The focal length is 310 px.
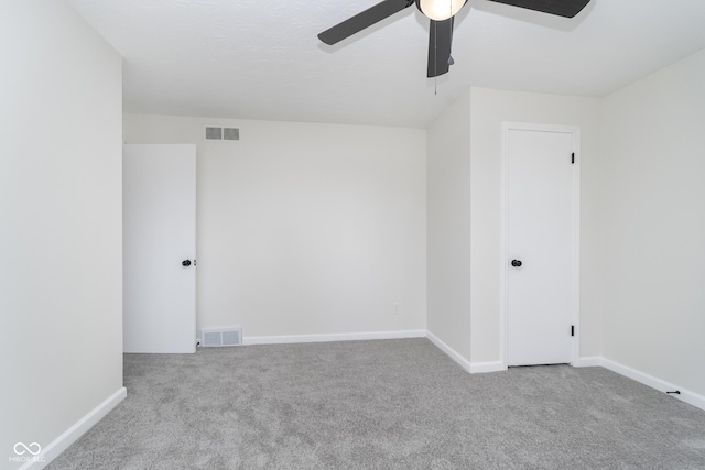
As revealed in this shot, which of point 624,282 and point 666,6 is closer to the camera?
point 666,6

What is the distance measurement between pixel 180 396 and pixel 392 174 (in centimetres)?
301

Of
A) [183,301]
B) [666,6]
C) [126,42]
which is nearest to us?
[666,6]

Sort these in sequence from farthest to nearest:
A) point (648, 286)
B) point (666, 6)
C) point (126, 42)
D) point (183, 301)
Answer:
1. point (183, 301)
2. point (648, 286)
3. point (126, 42)
4. point (666, 6)

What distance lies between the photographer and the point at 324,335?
3.58 m

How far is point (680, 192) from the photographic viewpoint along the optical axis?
7.49 feet

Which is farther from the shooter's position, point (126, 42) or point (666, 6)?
point (126, 42)

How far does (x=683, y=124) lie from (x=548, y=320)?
6.01 ft

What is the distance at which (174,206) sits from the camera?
3.16 m

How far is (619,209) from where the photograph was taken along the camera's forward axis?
275 centimetres

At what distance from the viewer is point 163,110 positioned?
3.23 meters

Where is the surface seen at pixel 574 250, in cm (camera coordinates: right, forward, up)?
(209, 288, -15)

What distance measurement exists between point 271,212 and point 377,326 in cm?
184

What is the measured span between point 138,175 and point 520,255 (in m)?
3.81

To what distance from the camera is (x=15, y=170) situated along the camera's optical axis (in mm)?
1446

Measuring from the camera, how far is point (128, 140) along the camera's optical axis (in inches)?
131

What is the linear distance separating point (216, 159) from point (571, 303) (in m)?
3.94

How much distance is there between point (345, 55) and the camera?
222 centimetres

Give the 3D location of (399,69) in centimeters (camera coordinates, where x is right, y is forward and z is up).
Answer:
(37, 242, 131)

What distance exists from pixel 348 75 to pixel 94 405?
116 inches

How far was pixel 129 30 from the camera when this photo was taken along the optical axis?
1966 mm

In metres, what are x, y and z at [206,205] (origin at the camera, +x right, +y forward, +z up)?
(-1.63, 3.43, 0.33)

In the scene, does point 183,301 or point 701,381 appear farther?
point 183,301
